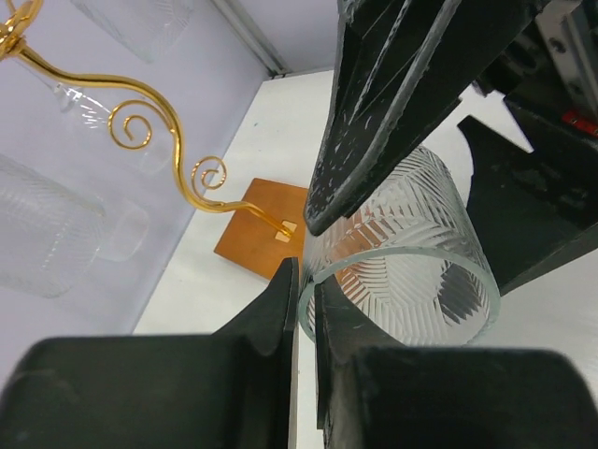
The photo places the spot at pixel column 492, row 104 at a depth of 38 cm.
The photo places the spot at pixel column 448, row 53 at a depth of 9 cm.
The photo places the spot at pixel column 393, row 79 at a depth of 11 cm.
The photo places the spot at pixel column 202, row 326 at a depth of 47 cm.
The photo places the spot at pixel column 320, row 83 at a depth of 57 cm.
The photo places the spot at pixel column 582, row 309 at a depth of 26 cm.
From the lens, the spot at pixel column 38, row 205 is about 47 cm away.
